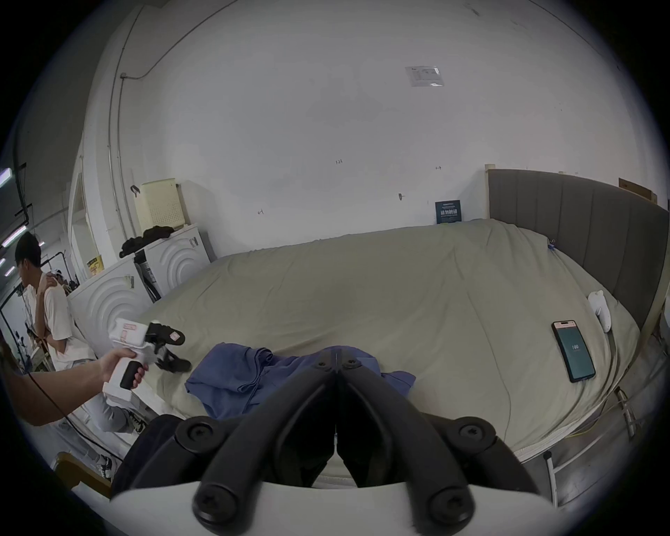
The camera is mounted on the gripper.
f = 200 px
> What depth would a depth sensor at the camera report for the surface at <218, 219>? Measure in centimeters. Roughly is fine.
149
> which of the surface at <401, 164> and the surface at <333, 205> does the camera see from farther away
surface at <333, 205>
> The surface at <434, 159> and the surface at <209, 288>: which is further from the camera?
surface at <434, 159>
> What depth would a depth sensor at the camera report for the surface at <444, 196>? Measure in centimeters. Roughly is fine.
110
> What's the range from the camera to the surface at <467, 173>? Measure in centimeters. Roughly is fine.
100
